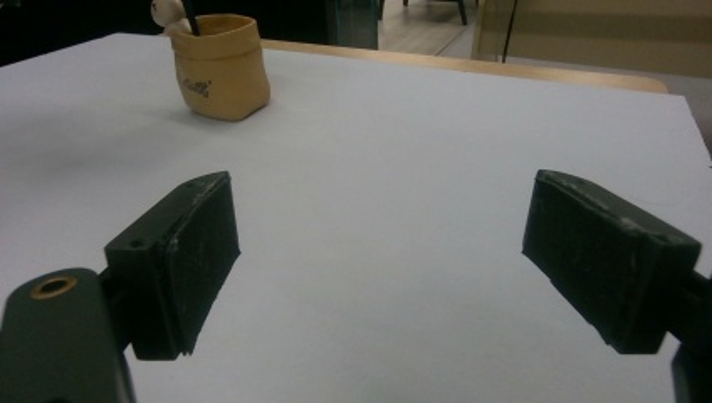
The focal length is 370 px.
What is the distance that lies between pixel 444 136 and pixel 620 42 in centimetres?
140.3

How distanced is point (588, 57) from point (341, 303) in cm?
157.4

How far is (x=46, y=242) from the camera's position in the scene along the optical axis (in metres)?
0.226

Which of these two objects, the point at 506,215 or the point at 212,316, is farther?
the point at 506,215

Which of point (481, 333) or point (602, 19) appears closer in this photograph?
point (481, 333)

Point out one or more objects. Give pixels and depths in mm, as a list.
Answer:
- pot (220, 71): 310 mm

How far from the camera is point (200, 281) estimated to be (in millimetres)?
80

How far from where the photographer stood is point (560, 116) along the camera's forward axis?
311 millimetres

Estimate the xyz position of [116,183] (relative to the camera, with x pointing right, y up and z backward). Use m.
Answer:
(-0.179, 0.013, -0.272)

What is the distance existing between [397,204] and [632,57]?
151.6cm

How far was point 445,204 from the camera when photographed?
9.11 inches

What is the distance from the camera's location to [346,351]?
159mm

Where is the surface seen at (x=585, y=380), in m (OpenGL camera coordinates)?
(0.090, -0.070, -0.142)

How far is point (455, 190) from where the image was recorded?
0.794ft

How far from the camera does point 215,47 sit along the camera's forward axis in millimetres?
297

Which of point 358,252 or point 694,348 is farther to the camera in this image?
point 358,252

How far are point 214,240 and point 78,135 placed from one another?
346mm

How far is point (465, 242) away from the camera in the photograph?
0.205m
